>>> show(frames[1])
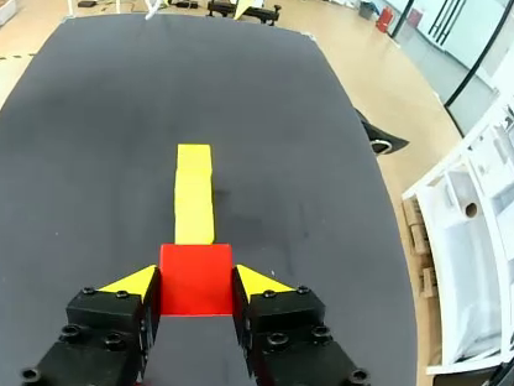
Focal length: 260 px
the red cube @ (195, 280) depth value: 10 centimetres
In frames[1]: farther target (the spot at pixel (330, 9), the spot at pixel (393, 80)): The spot at pixel (330, 9)
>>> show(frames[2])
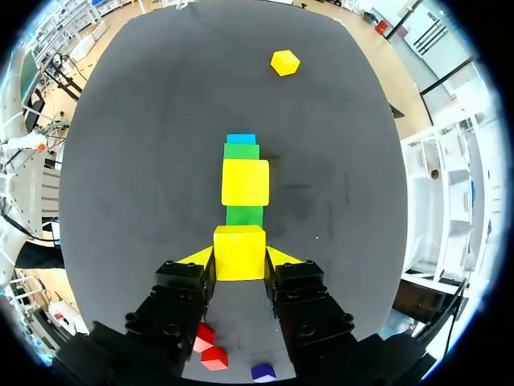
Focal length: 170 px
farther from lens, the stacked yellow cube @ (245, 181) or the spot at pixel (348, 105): The spot at pixel (348, 105)
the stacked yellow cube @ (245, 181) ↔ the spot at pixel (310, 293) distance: 8 centimetres
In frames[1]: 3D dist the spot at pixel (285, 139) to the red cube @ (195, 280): 33 centimetres
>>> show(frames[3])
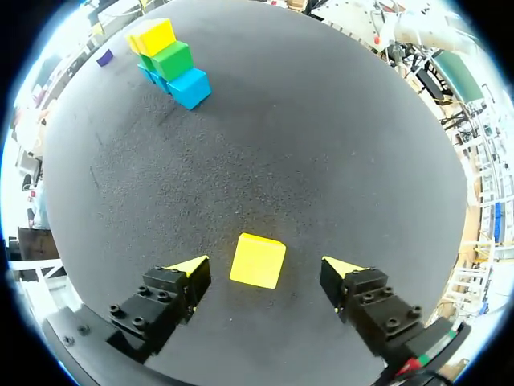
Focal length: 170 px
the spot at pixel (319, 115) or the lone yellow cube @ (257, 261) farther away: The spot at pixel (319, 115)
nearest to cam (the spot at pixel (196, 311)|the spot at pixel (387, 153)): The spot at pixel (196, 311)
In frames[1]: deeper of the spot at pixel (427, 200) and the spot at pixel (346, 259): The spot at pixel (427, 200)
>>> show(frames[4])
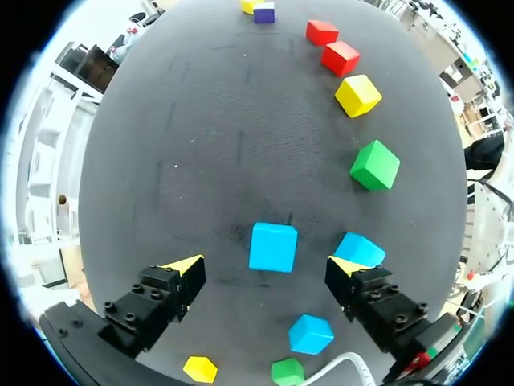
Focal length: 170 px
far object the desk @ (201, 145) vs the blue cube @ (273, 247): The desk
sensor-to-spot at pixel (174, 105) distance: 15 centimetres
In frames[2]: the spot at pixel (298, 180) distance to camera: 20 centimetres
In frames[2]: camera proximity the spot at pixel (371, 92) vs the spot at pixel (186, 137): The spot at pixel (186, 137)
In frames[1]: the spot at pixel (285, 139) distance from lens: 40 centimetres
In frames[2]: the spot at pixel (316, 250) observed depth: 20 centimetres
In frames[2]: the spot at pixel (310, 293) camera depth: 6 centimetres
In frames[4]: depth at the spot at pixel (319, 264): 14 centimetres
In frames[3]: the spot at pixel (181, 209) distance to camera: 13 centimetres
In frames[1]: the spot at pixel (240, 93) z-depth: 42 centimetres
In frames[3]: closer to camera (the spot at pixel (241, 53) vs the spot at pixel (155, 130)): The spot at pixel (155, 130)
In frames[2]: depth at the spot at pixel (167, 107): 20 centimetres
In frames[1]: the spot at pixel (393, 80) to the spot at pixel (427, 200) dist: 177 centimetres
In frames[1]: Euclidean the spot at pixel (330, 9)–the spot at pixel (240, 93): 401 centimetres
